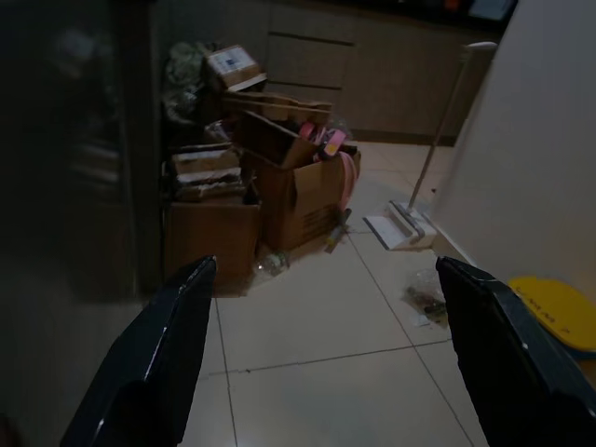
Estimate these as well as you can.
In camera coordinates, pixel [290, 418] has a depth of 0.86 m.
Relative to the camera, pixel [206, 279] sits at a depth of 0.10 m.
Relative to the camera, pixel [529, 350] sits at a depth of 0.07 m.
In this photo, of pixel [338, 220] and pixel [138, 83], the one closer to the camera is pixel [138, 83].
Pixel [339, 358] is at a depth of 1.02 m.
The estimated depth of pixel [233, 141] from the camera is 1.17 m.
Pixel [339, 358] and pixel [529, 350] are 1.01 m apart.
